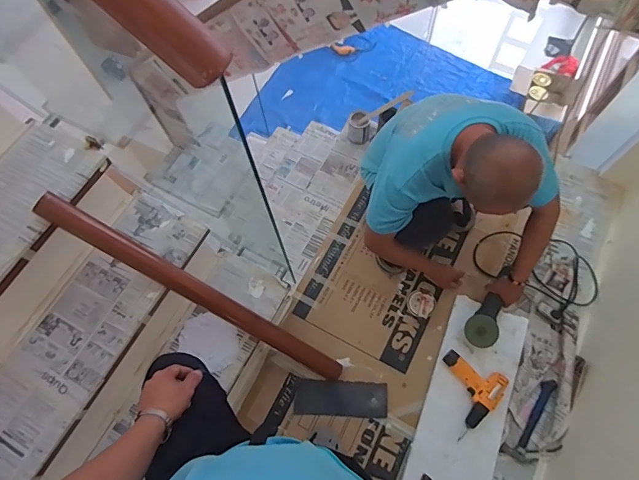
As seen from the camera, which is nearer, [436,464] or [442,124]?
[442,124]

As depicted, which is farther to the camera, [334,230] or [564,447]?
[334,230]

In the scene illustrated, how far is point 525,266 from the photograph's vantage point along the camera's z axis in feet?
4.092

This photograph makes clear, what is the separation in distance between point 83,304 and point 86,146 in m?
0.431

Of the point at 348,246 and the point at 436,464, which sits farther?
the point at 348,246

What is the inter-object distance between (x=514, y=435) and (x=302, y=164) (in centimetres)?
160.9

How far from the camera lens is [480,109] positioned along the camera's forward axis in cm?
104.4

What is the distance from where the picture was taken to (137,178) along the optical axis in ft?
5.059

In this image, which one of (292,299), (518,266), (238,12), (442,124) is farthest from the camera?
(238,12)

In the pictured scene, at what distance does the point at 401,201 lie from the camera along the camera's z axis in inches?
43.73

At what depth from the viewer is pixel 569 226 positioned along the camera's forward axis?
1507 mm

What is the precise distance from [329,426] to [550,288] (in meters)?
0.925

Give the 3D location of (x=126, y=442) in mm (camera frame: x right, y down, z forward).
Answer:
(-257, 268, 531)

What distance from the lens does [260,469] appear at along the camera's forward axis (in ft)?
1.441

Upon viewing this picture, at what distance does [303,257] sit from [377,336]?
0.542 m

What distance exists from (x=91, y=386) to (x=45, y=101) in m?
0.796

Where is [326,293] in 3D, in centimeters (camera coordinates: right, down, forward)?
(2.7, 20.2, 150.3)

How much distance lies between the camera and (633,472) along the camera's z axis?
39.19 inches

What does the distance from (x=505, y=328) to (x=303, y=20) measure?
59.29 inches

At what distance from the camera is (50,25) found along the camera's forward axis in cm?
105.6

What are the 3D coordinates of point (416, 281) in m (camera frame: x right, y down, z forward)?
(0.360, 0.153, 1.478)

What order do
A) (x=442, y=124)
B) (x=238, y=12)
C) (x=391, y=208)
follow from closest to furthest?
1. (x=442, y=124)
2. (x=391, y=208)
3. (x=238, y=12)

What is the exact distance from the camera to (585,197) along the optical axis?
5.196ft
